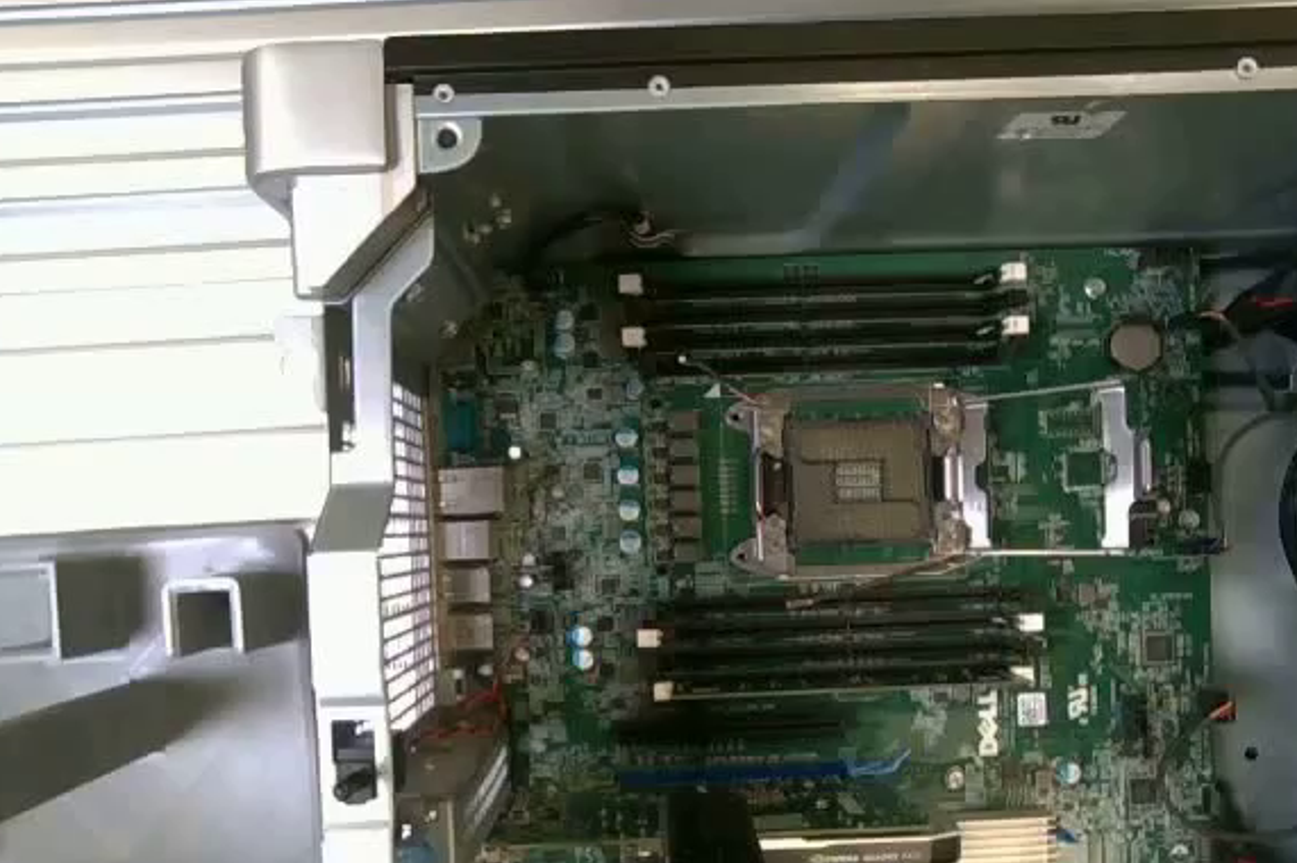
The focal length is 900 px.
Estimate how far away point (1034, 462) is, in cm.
36.2
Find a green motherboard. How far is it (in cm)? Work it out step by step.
Pixel: (621, 441)
Edges: (493, 623), (1209, 614)
Apparent size = √((1209 − 493)² + (623 − 614)²) = 716 px
True size ≈ 29.2 cm
Distance = focal length × true size / apparent size = 900 × 29.2 / 716 = 36.7 cm
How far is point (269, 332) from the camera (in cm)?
37.2
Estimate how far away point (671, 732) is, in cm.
36.1
